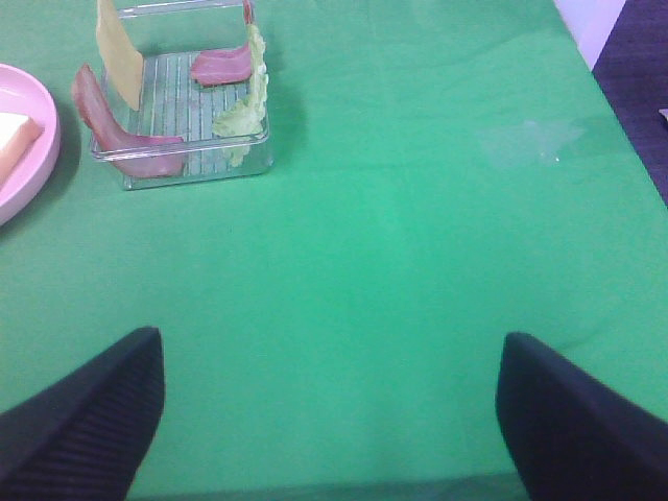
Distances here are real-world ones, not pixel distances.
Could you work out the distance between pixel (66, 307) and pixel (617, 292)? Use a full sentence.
The direct distance between pixel (66, 307) and pixel (617, 292) works out to 381 mm.
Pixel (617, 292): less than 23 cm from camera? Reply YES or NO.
NO.
